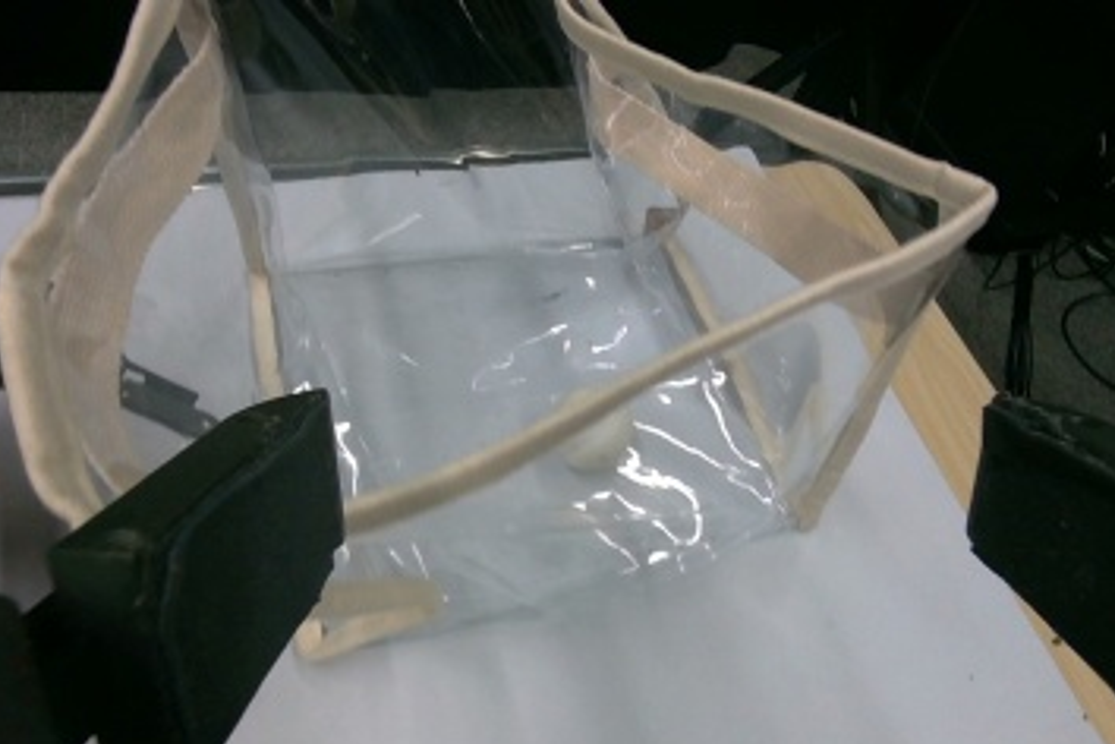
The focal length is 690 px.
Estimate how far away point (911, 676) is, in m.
0.323
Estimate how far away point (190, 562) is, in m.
0.060
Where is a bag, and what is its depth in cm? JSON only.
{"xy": [596, 323], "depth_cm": 39.4}
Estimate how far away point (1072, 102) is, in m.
1.224
